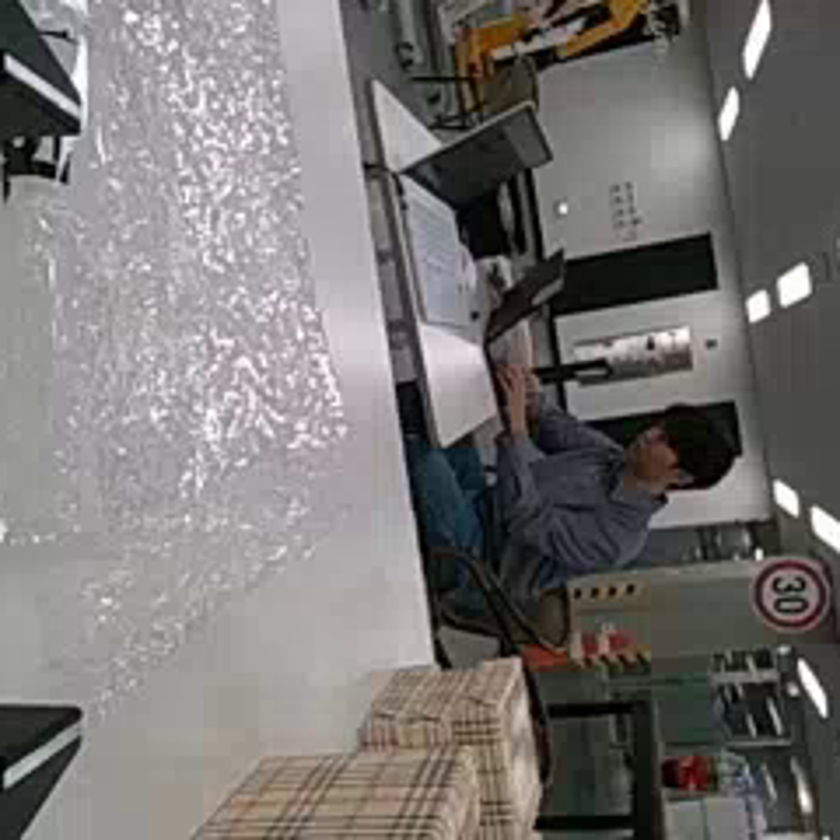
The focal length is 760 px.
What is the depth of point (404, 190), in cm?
120.4
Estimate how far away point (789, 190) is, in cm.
679.5
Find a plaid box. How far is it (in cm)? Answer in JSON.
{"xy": [372, 796], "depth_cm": 31.6}
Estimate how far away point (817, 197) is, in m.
6.05
